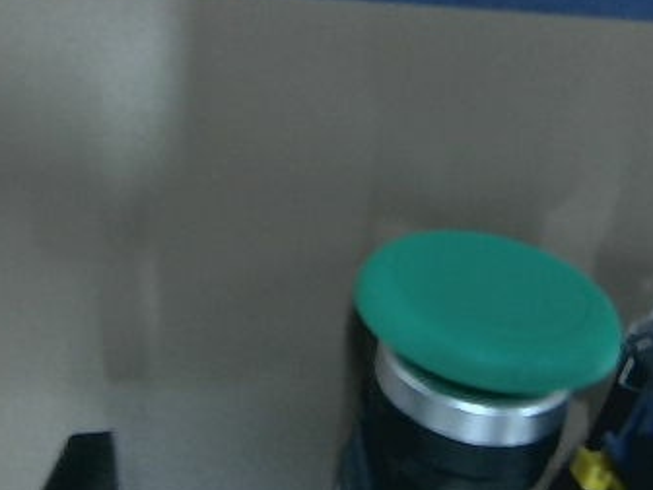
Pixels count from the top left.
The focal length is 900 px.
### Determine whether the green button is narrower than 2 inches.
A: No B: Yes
B: Yes

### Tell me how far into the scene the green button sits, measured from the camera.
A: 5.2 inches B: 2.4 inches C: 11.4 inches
A: 5.2 inches

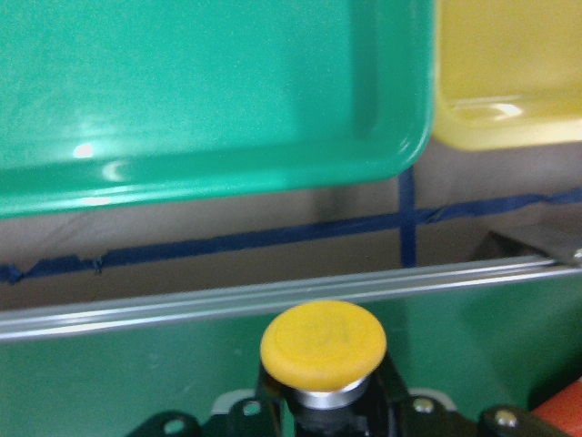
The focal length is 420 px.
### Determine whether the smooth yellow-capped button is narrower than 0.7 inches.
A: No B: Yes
A: No

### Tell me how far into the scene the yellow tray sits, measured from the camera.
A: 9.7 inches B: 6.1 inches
A: 9.7 inches

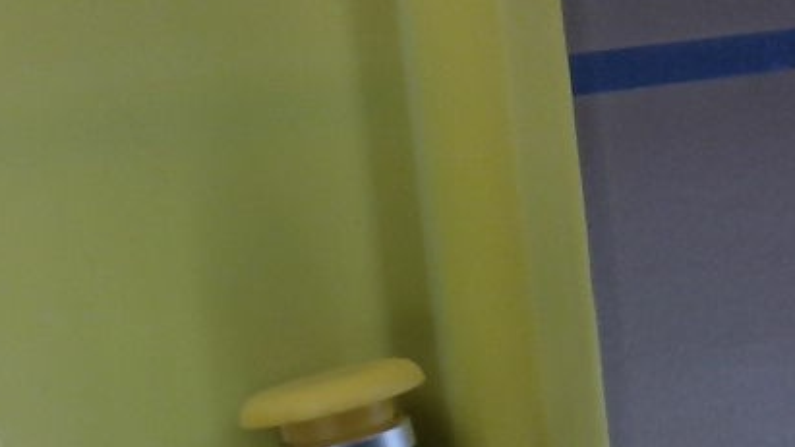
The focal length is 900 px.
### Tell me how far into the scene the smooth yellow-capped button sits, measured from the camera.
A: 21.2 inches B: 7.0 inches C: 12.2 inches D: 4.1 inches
B: 7.0 inches

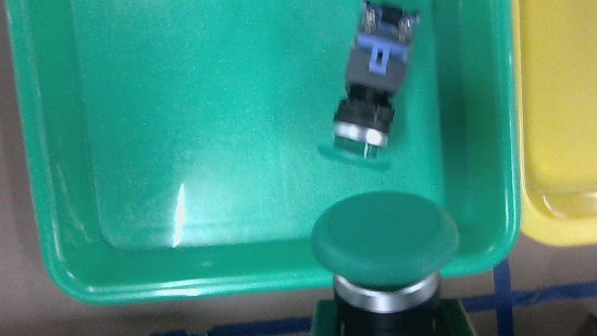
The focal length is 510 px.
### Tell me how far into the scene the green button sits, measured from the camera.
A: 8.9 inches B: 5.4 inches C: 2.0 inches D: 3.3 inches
B: 5.4 inches

